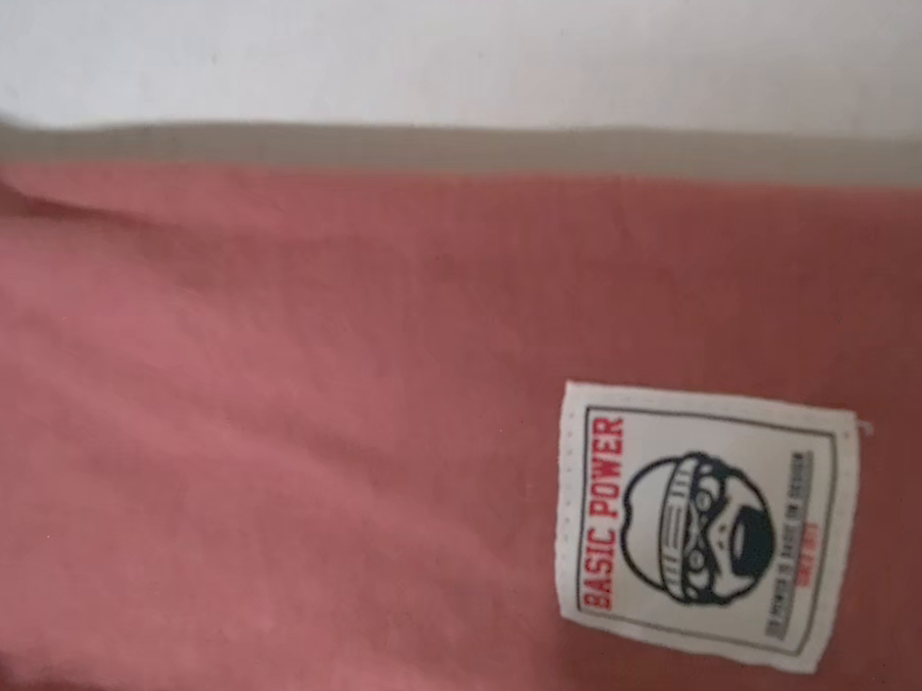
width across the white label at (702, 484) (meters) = 0.042
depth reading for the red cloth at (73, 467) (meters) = 0.113
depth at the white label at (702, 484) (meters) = 0.094
